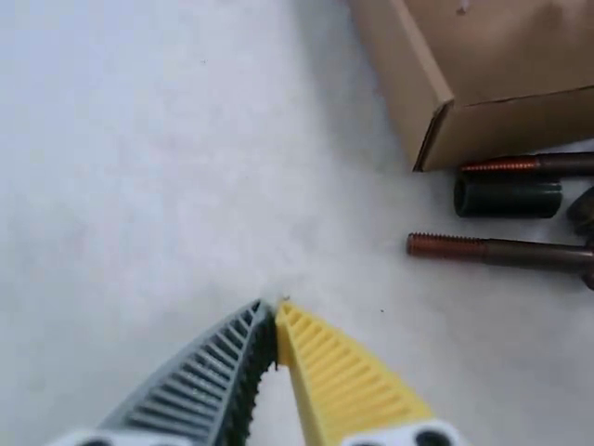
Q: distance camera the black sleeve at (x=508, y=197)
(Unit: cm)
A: 15.9 cm
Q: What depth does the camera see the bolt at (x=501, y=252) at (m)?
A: 0.158 m
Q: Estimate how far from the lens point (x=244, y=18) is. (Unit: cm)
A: 23.0 cm
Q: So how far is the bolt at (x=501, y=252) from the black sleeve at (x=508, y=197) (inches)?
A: 0.8 in
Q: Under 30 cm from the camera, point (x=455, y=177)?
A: yes
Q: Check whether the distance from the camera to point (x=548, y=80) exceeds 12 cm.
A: yes
